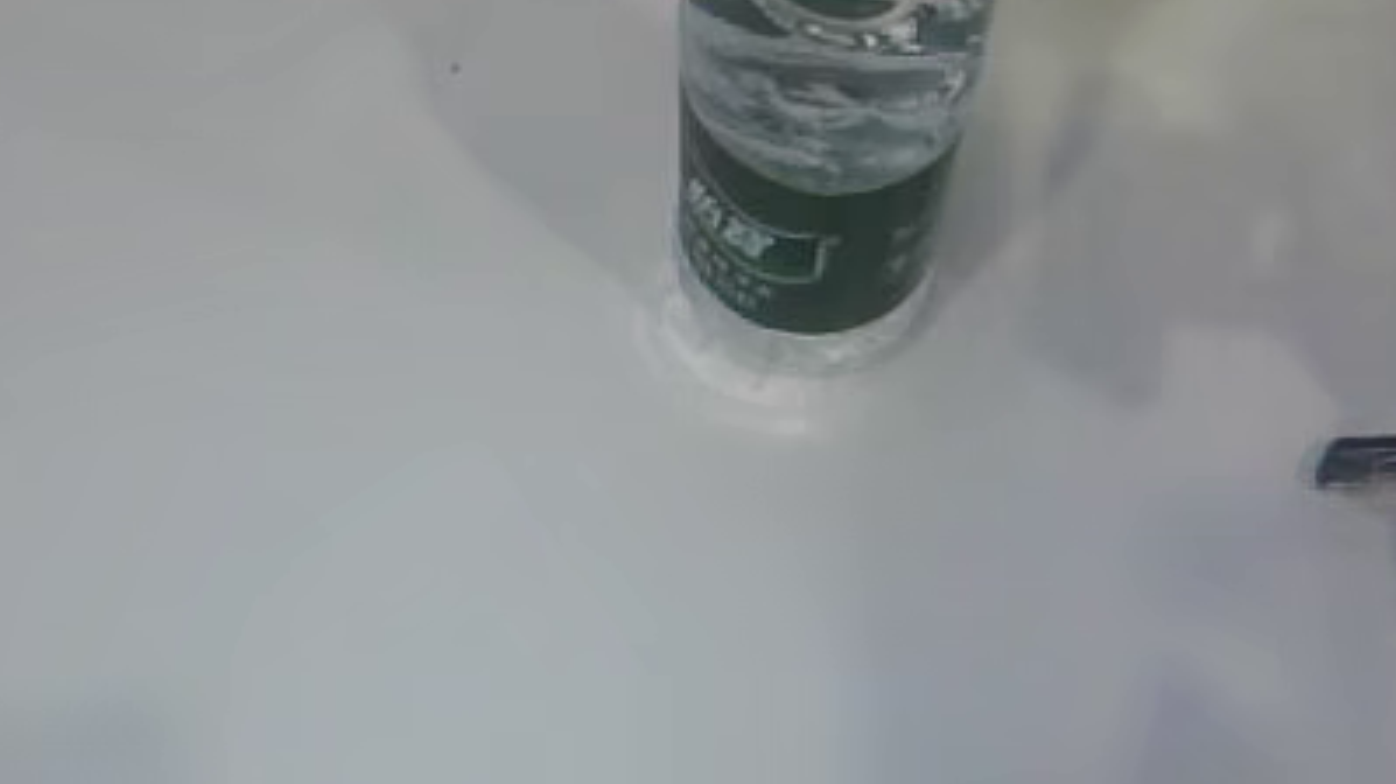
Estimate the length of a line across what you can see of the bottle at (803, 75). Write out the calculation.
Actual size: about 5.5 cm
Endpoints: (682, 74), (976, 78)
Size in the image = sqrt((976 - 682)^2 + (78 - 74)^2) = 294 px
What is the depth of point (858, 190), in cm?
33.1
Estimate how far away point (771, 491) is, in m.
0.39
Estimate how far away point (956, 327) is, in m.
0.42
